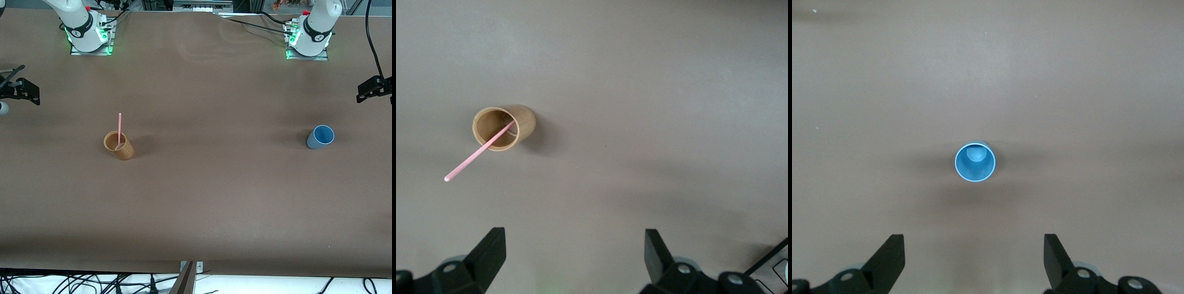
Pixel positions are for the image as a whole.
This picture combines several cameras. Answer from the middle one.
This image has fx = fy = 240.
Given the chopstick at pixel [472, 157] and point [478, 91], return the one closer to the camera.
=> chopstick at pixel [472, 157]
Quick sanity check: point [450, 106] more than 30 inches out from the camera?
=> Nope
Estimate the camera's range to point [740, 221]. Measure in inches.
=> 23.8
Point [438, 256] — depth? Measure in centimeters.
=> 62.9
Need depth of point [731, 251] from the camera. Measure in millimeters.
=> 623
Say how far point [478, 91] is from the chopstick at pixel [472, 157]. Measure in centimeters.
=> 20.6
